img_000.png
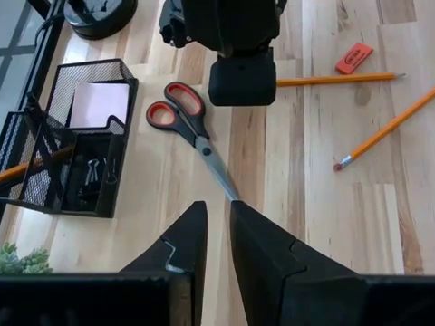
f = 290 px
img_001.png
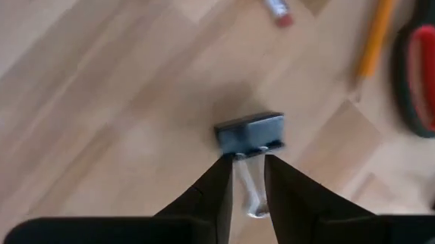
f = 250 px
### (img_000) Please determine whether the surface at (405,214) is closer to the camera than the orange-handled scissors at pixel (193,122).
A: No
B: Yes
B: Yes

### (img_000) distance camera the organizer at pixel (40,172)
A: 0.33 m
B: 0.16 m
A: 0.33 m

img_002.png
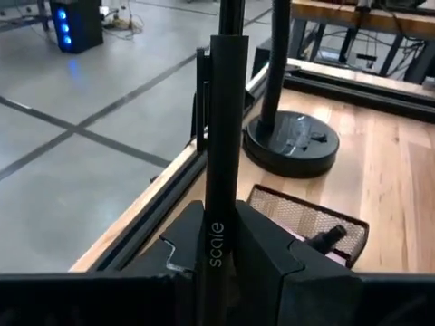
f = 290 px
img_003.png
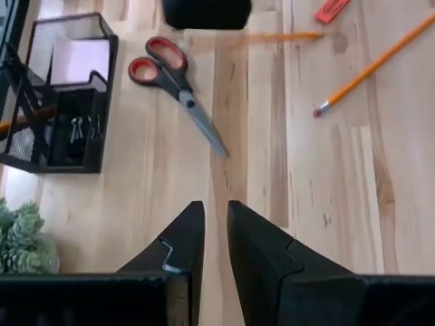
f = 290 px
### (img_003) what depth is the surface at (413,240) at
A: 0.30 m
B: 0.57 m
A: 0.30 m

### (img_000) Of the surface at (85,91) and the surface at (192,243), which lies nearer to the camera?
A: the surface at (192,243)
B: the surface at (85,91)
A: the surface at (192,243)

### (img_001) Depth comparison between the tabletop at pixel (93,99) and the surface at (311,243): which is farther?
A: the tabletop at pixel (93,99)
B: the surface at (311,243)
A: the tabletop at pixel (93,99)

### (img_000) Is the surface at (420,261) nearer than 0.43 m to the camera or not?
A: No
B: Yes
B: Yes

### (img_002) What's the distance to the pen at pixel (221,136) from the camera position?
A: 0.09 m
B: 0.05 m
A: 0.09 m

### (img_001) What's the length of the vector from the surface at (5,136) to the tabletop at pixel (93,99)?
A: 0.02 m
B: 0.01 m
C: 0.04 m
C: 0.04 m

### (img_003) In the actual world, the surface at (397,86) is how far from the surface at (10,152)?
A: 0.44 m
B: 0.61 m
A: 0.44 m

